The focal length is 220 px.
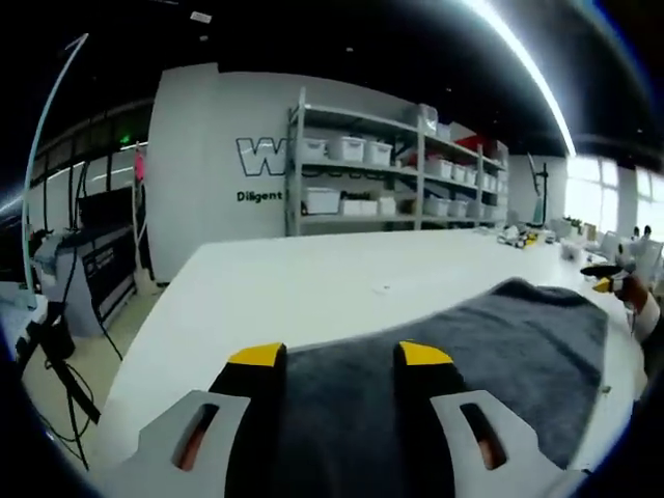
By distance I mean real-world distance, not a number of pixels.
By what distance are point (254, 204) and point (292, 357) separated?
239.1 centimetres

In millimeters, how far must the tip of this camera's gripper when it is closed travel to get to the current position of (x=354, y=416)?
107

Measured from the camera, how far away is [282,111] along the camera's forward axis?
2225mm

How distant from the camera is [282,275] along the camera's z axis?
0.514m

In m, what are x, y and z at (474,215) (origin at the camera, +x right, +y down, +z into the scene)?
(2.341, -0.566, 3.159)

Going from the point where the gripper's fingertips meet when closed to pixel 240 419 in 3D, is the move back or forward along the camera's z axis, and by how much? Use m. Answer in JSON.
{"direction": "back", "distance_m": 0.072}

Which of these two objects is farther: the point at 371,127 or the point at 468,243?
the point at 371,127

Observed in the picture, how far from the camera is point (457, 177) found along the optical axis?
2805mm

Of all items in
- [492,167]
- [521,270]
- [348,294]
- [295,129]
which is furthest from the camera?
[492,167]

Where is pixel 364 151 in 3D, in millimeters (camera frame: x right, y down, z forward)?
(303, -1018, 2150)

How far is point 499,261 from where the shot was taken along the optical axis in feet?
2.095

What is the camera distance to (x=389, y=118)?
2.825 metres

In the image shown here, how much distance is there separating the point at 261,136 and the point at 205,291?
2.349 m

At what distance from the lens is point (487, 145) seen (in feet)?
12.367

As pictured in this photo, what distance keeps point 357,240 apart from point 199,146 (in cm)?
209.6

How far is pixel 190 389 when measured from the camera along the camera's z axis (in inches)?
6.38

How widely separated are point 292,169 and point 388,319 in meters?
2.359

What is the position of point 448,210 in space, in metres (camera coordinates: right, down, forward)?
(1.784, -0.613, 3.126)

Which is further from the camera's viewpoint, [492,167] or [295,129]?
[492,167]

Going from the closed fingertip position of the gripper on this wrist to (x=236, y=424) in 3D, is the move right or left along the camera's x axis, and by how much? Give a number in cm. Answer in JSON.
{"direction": "left", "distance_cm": 3.1}

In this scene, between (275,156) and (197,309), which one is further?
(275,156)

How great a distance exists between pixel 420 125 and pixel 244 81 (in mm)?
2228

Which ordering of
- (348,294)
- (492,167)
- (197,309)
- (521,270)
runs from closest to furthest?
(197,309) < (348,294) < (521,270) < (492,167)

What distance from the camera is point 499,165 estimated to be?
3.246 metres

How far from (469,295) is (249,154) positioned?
2492mm

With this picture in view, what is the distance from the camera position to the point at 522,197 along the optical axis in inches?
152.31

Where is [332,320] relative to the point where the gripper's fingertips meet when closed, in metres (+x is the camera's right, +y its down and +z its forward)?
(-0.003, 0.061, 0.208)
